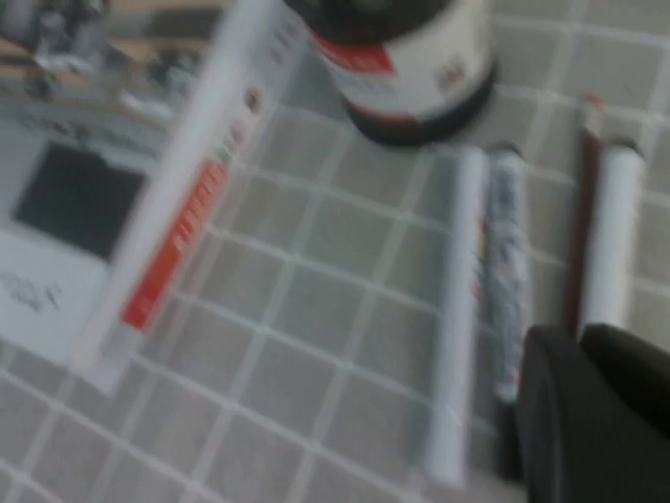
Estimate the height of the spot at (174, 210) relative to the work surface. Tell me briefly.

It's 2.3 cm up.

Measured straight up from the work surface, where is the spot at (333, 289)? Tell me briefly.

It's 0.0 cm up.

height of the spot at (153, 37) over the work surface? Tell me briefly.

Its height is 3.6 cm.

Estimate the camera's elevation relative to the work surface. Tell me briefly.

It's 28.2 cm up.

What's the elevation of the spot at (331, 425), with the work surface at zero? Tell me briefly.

Its height is 0.0 cm.

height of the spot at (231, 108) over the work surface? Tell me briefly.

It's 2.2 cm up.

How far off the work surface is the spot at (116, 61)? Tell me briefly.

Its height is 3.6 cm.

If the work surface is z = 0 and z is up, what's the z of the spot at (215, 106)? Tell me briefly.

Its height is 2.9 cm.

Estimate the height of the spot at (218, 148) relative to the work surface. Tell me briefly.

Its height is 1.7 cm.

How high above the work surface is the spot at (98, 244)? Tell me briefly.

It's 3.5 cm up.

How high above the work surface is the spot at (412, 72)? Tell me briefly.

It's 4.9 cm up.

